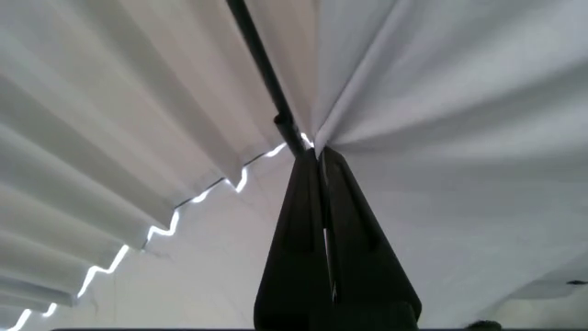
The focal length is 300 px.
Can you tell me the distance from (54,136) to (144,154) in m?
0.309

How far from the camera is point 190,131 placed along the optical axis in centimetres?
121.0

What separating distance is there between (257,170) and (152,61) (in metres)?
0.695

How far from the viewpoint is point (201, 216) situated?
1.470m

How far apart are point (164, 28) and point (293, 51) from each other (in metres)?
0.488

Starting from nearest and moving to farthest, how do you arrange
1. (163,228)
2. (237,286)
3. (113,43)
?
(113,43), (237,286), (163,228)

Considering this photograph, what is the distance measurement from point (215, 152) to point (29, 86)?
26.12 inches

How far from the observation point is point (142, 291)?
4.374ft

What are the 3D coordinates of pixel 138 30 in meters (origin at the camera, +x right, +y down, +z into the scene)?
(-0.496, -0.440, 0.966)

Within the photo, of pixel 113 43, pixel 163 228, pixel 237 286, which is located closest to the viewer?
pixel 113 43

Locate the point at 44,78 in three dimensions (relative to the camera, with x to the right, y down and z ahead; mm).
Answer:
(-767, -272, 922)

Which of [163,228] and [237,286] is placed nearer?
[237,286]

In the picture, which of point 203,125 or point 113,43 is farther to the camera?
point 203,125

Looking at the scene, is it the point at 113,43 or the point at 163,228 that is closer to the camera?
the point at 113,43

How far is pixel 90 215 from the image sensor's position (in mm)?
1264

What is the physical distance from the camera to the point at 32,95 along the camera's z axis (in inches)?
36.95

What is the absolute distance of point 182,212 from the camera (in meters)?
1.526

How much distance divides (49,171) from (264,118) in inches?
33.78

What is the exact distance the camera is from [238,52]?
114.1 cm

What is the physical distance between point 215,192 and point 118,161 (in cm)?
47.0

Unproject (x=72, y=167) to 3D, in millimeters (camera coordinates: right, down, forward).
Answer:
(-816, 8, 1106)

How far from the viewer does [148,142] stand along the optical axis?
121.9cm

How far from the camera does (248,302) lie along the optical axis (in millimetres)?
1123
